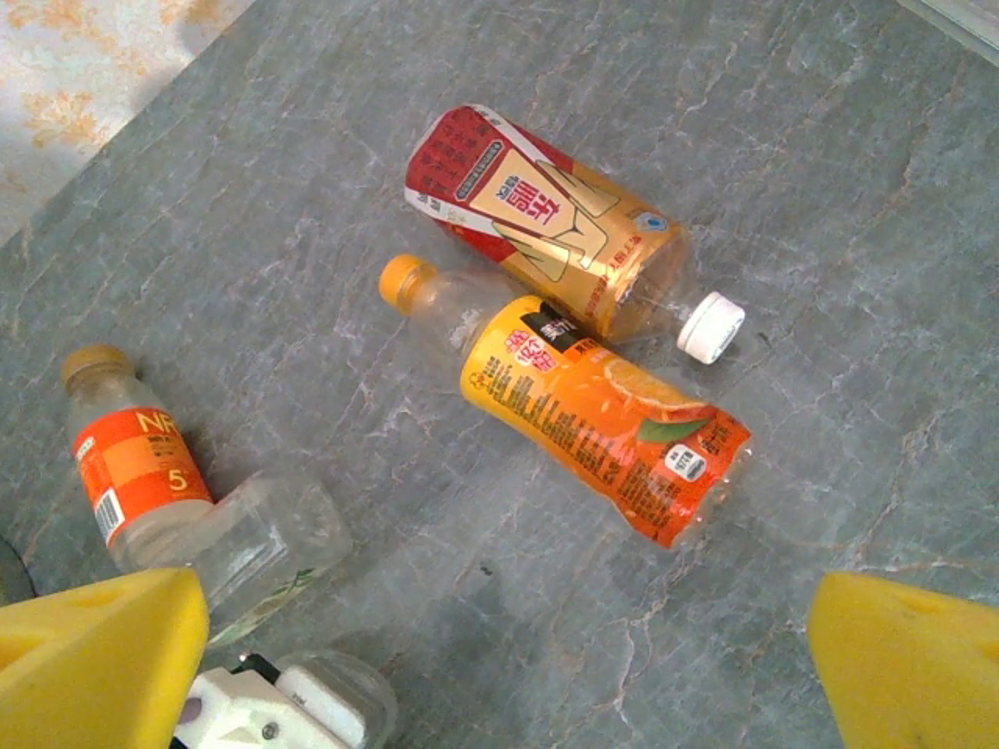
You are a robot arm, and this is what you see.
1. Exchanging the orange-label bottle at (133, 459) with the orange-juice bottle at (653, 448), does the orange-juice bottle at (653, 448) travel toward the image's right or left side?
Left.
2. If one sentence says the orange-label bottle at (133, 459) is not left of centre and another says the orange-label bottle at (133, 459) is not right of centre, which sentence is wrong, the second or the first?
The first.
